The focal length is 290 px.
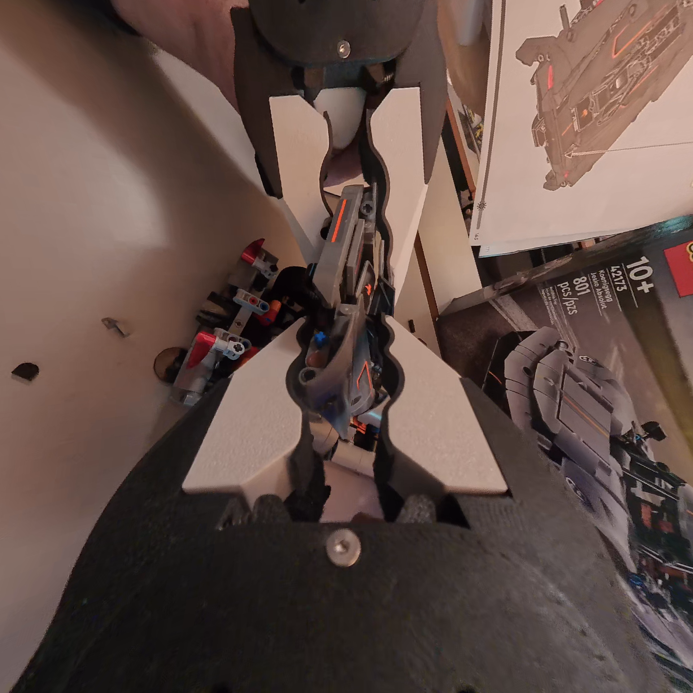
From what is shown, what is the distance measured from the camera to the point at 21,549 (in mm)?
133

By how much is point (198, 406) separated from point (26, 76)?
251 millimetres

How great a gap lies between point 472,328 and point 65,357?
0.367 m

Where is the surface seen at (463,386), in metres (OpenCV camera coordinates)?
(0.036, 0.012, 0.090)

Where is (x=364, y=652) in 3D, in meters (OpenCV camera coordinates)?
(0.002, 0.041, 0.039)

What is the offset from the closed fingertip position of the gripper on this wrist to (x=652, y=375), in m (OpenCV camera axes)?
(0.252, 0.039, 0.088)

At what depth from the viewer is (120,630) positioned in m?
0.041

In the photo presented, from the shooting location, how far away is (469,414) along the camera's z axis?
81mm

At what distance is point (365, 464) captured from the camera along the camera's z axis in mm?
204

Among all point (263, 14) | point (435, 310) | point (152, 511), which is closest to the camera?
point (152, 511)

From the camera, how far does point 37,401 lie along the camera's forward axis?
0.147 metres

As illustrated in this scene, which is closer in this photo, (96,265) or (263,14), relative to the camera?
(263,14)

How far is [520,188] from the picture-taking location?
20.2 cm

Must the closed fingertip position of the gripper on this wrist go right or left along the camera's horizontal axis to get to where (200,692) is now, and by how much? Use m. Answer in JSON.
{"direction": "left", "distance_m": 0.019}

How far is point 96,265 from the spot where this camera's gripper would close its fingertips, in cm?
15.7

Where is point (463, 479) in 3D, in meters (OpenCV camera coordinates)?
(0.026, 0.029, 0.064)

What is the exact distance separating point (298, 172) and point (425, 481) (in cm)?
13.9

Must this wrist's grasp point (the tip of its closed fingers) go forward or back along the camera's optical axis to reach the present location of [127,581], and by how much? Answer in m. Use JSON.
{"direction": "back", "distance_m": 0.104}

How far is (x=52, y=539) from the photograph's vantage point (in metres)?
0.140

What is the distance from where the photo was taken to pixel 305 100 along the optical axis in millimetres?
130

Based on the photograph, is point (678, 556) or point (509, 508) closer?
point (509, 508)

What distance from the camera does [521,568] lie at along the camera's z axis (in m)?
0.047

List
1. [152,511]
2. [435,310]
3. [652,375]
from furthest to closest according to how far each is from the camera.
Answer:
[435,310] → [652,375] → [152,511]

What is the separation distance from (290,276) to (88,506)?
0.571 feet

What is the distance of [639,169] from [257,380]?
11.10 inches

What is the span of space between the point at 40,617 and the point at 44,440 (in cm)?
7.8

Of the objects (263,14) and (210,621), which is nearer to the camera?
(210,621)
